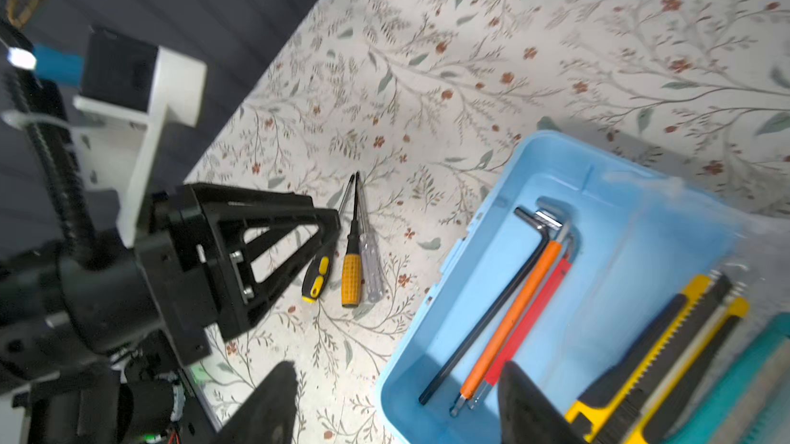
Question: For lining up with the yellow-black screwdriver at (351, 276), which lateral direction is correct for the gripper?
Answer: left

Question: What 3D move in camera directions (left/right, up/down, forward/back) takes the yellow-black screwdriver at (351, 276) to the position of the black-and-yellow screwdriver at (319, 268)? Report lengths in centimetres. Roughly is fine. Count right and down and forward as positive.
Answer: [-4, -1, 2]

